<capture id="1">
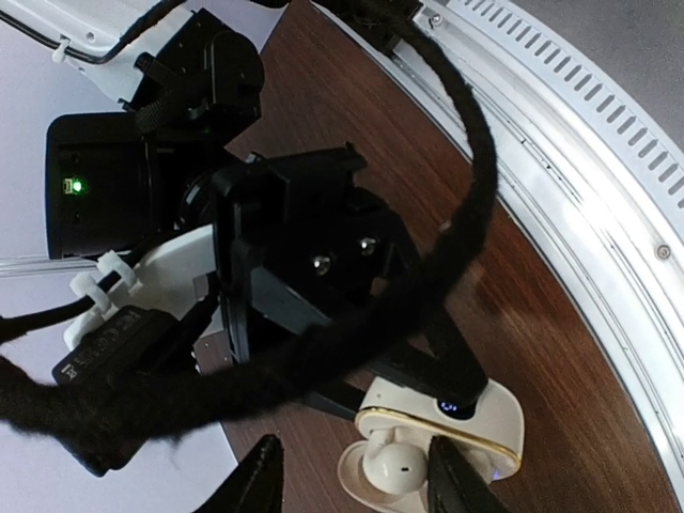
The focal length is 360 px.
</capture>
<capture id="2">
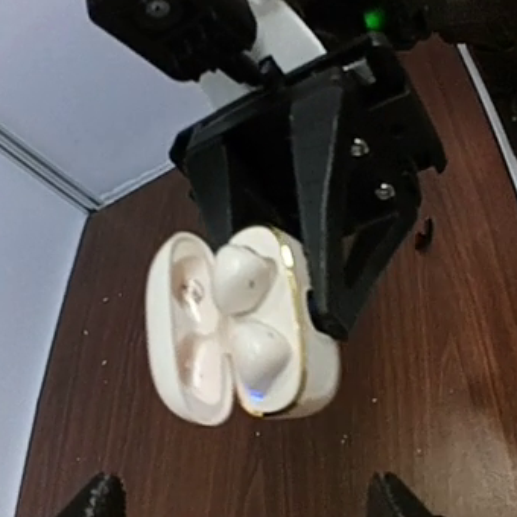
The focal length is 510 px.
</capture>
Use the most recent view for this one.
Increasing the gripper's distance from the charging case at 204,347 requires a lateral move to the right.
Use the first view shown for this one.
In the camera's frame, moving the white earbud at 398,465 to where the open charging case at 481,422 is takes 2.5 cm right, 1.1 cm up and 0.3 cm forward.
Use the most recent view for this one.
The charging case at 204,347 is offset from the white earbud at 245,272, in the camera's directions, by 1.1 cm left, 2.0 cm down and 0.1 cm forward.
